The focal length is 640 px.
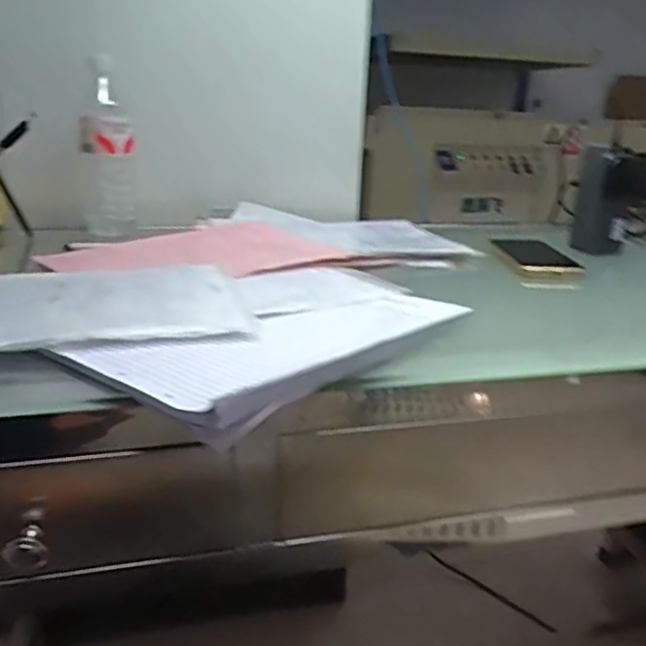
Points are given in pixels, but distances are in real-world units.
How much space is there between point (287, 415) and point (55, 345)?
0.165 metres

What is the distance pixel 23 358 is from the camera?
42.5 cm

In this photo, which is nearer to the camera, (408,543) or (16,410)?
(16,410)

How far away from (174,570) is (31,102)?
62.6 cm

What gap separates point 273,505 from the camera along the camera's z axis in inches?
18.43

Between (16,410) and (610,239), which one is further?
(610,239)

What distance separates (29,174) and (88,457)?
0.618 m

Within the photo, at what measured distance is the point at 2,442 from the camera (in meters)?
0.382

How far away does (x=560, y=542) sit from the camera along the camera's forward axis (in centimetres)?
138.5

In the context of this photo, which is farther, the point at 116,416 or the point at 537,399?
the point at 537,399

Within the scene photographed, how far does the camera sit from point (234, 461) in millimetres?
433

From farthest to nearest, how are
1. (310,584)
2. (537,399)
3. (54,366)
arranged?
(310,584) → (537,399) → (54,366)

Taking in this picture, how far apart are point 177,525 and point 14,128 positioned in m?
0.597

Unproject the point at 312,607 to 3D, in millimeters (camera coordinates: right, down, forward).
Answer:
(-20, 544, 1219)

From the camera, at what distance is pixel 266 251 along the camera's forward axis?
0.787m

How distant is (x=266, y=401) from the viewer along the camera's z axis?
0.366 m

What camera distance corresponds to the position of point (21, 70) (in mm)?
733

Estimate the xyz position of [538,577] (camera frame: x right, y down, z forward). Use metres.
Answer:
(0.482, 0.568, 1.421)

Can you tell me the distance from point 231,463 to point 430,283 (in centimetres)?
37.2

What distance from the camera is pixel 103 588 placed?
1.413ft

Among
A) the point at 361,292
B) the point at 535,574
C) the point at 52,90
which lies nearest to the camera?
the point at 361,292

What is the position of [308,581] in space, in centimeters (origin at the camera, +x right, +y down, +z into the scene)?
(-2.6, 48.7, 120.0)

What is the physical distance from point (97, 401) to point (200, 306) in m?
0.145
